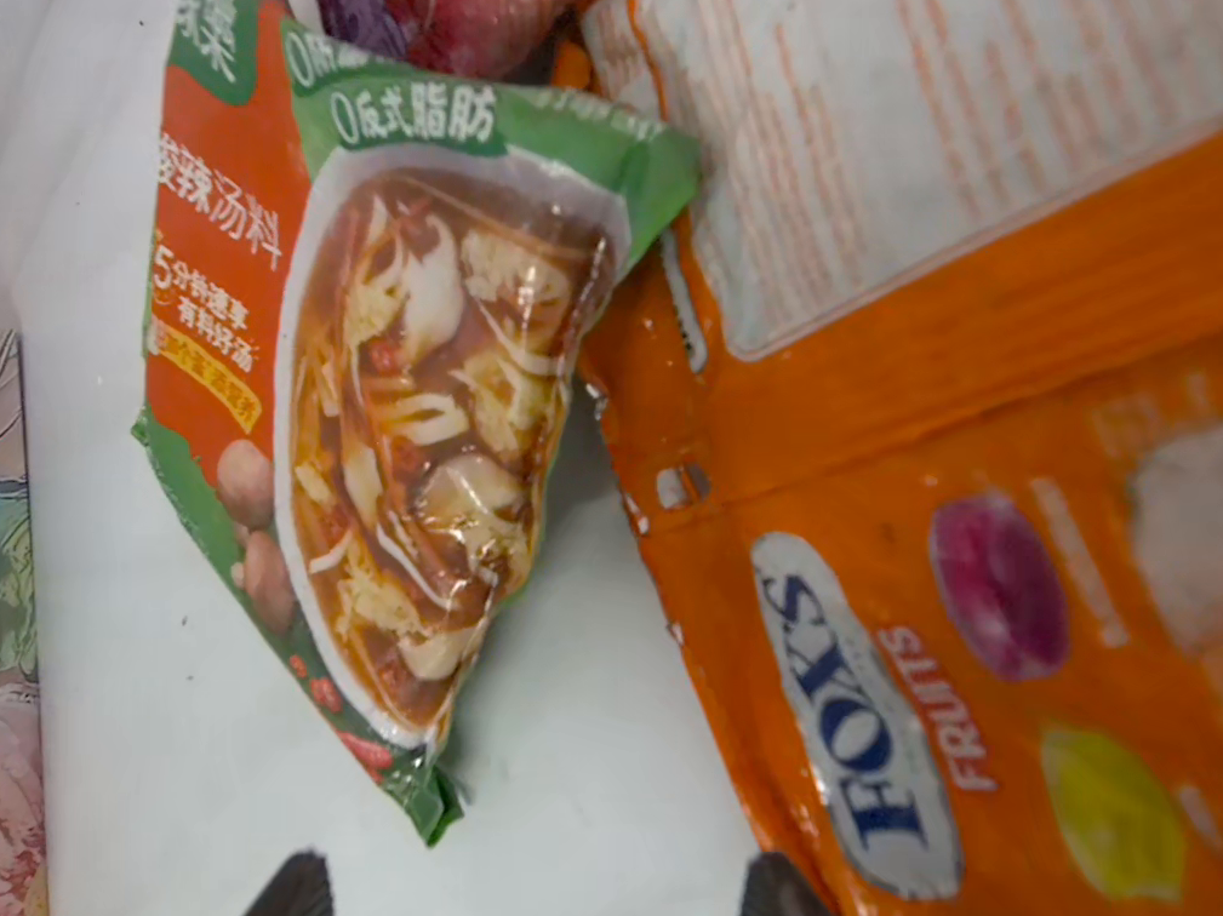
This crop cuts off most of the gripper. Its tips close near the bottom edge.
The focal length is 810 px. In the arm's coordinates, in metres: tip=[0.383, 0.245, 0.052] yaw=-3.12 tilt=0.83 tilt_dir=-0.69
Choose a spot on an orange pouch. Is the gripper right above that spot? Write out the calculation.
Orange pouch: pixel (1153, 375)
Going straight down, the gripper lands at: (678, 794)
Offset right in the image ≈ 0.060 m
Offset up in the image ≈ 0.054 m
Image right, in the arm's axes = (cos(yaw), sin(yaw)) = (cos(-3.12), sin(-3.12)) = (-1.000, -0.022)
Image up, in the arm's axes = (-sin(yaw), cos(yaw)) = (0.022, -1.000)
Move = offset right × image right + offset up × image up = 0.060 × (-1.000, -0.022) + 0.054 × (0.022, -1.000) = (-0.059, -0.055) m
Target = tip + move = (0.383, 0.245) + (-0.059, -0.055) = (0.324, 0.190) m
Length of the move = √((-0.059)² + (-0.055)²) = 0.081 m
Lined up (within 0.02 m)? 0.081 ≥ 0.02, so no
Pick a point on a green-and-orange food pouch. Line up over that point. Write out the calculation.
Green-and-orange food pouch: pixel (401, 223)
Going straight down, the gripper lands at: (678, 794)
Offset right in the image ≈ -0.026 m
Offset up in the image ≈ 0.080 m
Image right, in the arm's axes = (cos(yaw), sin(yaw)) = (cos(-3.12), sin(-3.12)) = (-1.000, -0.022)
Image up, in the arm's axes = (-sin(yaw), cos(yaw)) = (0.022, -1.000)
Move = offset right × image right + offset up × image up = -0.026 × (-1.000, -0.022) + 0.080 × (0.022, -1.000) = (0.028, -0.079) m
Target = tip + move = (0.383, 0.245) + (0.028, -0.079) = (0.411, 0.166) m
Length of the move = √(0.028² + (-0.079)²) = 0.084 m
Already lined up (within 0.02 m)? 0.084 ≥ 0.02, so no
